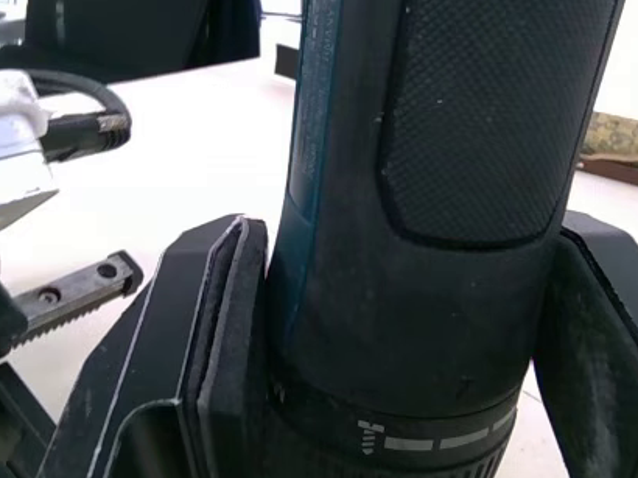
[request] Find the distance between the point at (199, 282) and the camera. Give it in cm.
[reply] 7.3
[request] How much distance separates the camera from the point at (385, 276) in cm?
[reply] 7.0
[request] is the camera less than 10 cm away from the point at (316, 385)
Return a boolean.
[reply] true
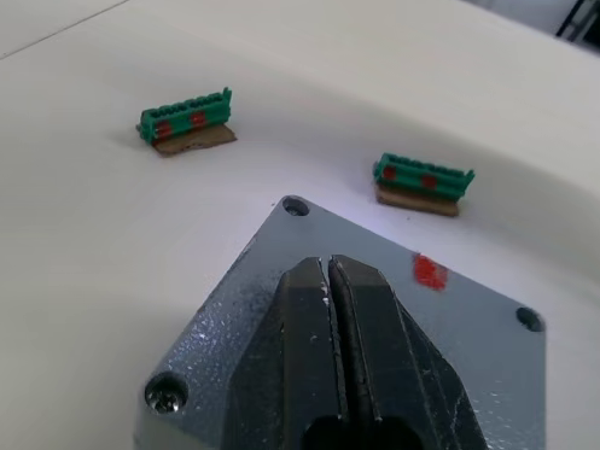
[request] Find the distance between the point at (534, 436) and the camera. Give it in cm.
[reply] 10.5
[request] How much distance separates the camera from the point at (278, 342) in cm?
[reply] 6.6
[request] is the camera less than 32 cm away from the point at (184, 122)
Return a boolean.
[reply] true
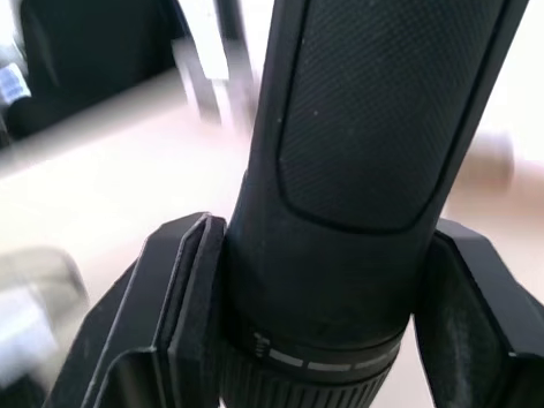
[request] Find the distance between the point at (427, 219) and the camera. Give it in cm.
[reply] 7.0
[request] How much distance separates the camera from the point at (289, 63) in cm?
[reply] 6.2
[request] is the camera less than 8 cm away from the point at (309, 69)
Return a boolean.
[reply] true
